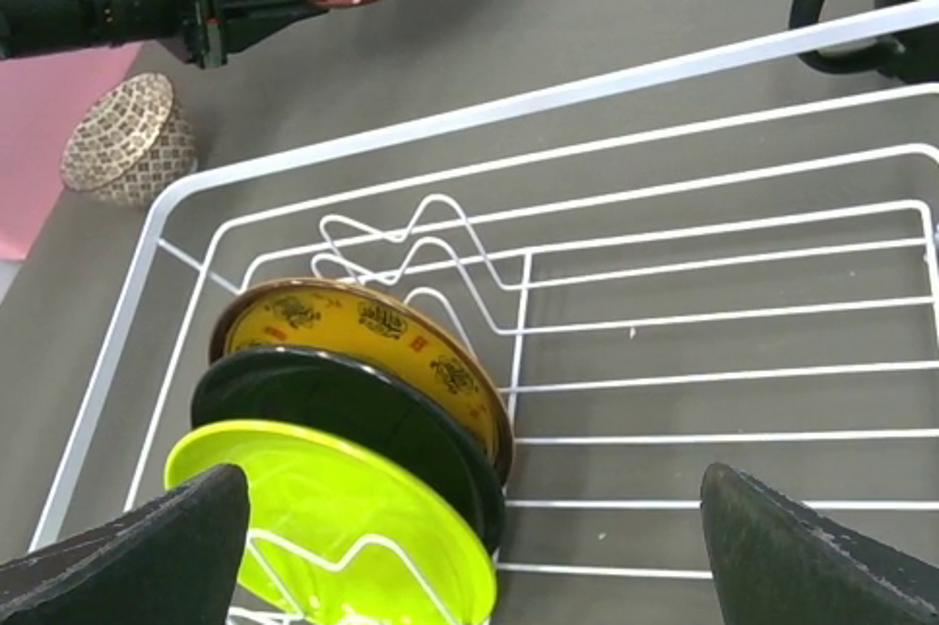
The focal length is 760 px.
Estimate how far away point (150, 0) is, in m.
0.465
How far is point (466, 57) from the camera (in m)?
0.542
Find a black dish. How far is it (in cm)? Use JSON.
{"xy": [313, 389], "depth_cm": 30.5}
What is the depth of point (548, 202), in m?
0.453
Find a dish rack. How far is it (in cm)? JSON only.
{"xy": [749, 292], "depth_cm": 37.5}
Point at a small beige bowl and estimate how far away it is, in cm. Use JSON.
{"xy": [132, 146], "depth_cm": 56.7}
